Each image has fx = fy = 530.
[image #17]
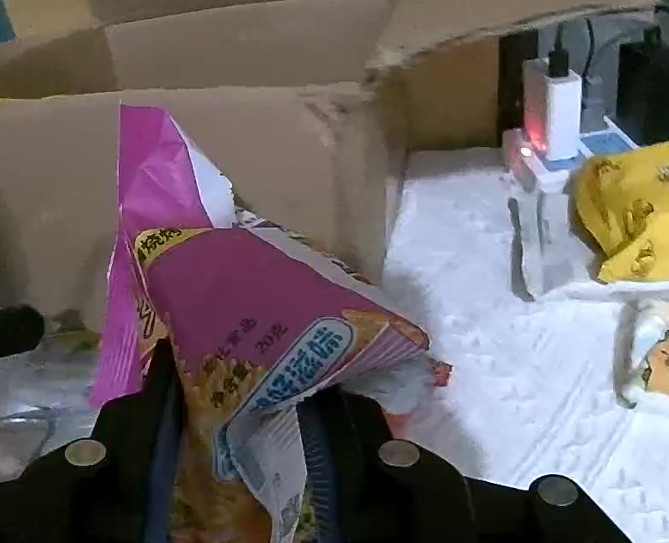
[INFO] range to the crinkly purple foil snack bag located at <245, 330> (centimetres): 9.7
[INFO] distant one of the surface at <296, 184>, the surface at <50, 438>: surface at <50, 438>
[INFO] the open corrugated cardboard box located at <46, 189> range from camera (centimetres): 20.0
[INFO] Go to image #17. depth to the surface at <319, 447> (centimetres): 9.0
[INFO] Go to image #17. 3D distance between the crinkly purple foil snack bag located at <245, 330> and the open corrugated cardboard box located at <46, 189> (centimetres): 15.5
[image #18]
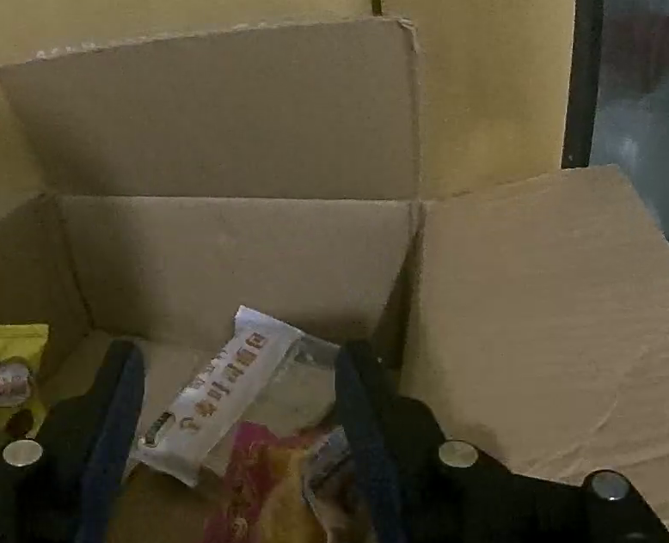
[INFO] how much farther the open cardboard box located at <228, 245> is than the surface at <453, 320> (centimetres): 13.1
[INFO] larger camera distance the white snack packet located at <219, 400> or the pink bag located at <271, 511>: white snack packet
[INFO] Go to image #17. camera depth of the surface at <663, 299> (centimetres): 24.3
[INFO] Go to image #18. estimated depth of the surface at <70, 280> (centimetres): 37.6
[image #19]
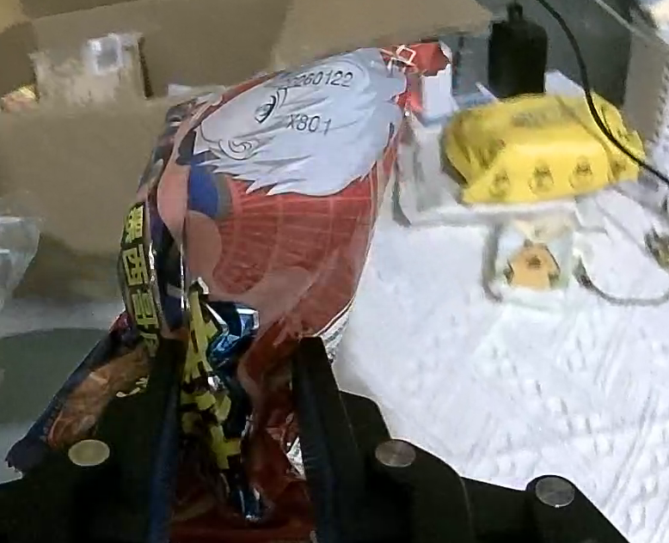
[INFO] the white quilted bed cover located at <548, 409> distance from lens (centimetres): 24.5
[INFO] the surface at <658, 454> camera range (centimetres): 21.4
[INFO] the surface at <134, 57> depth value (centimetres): 40.0
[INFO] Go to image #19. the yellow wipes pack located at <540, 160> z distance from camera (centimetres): 30.5
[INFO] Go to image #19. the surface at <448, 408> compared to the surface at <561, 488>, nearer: surface at <561, 488>
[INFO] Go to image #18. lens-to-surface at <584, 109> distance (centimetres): 31.2
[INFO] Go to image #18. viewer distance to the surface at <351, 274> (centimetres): 33.6
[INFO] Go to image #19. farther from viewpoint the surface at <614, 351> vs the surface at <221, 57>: surface at <221, 57>
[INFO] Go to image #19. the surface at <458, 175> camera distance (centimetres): 35.3
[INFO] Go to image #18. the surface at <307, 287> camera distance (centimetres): 34.7
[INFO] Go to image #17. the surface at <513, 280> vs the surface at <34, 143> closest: surface at <34, 143>
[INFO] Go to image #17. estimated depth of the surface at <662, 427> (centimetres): 20.9
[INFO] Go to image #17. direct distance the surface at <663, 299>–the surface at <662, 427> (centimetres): 6.9
